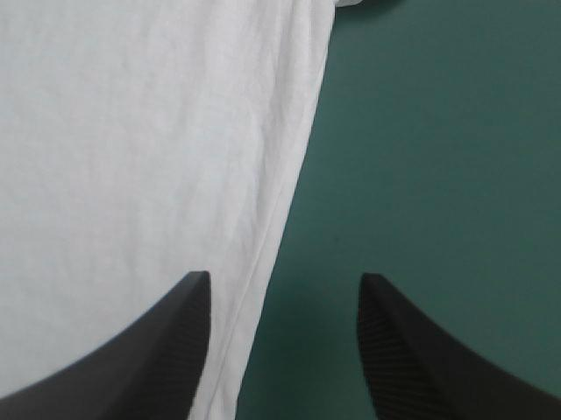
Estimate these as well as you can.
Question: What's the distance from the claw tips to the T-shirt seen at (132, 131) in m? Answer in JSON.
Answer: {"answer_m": 0.203}

